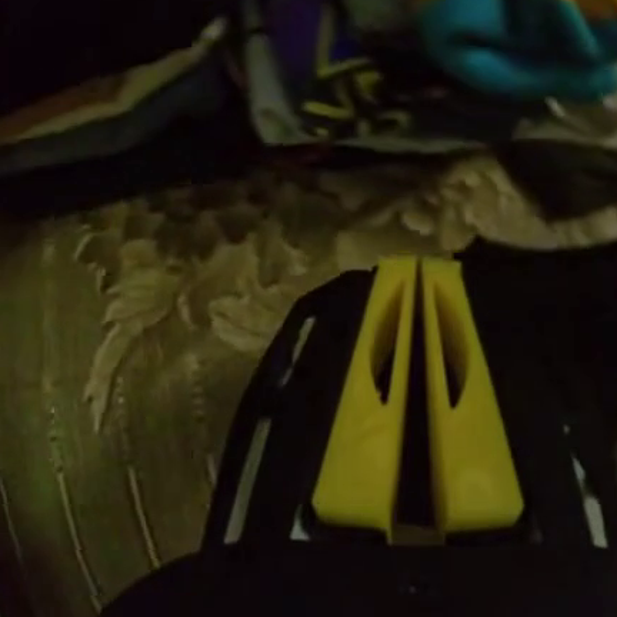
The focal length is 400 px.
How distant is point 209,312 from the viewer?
0.346 metres

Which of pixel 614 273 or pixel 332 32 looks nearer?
pixel 332 32

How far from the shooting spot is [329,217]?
38.8 centimetres

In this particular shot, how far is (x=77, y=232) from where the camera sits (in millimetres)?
353

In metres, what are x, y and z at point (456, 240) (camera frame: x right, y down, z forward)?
(0.152, -0.071, 0.396)

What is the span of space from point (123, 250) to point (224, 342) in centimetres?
12.5

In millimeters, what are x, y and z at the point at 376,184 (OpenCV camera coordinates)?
(67, -129, 405)

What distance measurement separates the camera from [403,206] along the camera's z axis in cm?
40.1

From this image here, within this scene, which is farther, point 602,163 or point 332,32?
point 602,163

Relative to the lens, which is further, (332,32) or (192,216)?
(192,216)

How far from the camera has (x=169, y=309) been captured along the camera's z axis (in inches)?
13.47

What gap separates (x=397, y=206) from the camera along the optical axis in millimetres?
400

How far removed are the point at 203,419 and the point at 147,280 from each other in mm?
125

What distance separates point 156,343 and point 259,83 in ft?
0.724

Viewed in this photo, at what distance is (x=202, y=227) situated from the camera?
1.209 ft

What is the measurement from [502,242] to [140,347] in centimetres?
37.2

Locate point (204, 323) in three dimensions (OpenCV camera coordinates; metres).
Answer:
(-0.087, 0.013, 0.342)

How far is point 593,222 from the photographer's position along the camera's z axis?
1.412ft

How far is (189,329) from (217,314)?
0.088 feet

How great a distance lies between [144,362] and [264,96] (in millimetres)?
228

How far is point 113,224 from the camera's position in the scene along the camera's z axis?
359 mm
